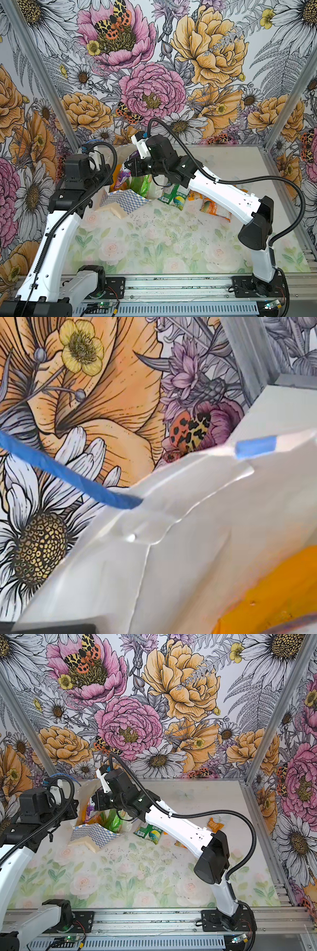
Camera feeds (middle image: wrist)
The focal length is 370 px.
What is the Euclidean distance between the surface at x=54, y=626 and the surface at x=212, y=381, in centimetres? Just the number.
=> 55.8
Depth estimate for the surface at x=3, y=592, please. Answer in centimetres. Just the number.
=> 49.0
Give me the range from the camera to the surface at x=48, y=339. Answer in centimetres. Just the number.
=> 47.0
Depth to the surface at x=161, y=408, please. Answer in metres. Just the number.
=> 0.594
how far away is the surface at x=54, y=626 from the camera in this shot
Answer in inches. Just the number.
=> 5.5
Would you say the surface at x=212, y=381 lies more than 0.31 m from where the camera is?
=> Yes
